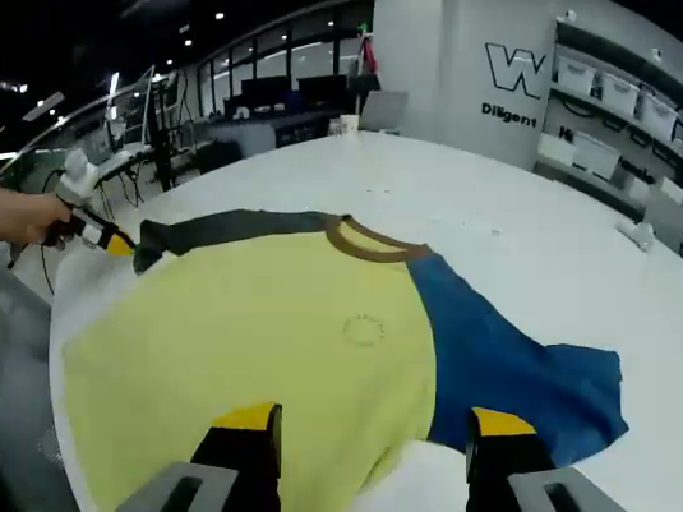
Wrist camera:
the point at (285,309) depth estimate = 24 cm
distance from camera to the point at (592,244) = 35 cm
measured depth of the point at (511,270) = 29 cm
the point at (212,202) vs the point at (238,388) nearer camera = the point at (238,388)
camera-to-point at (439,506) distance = 10 cm
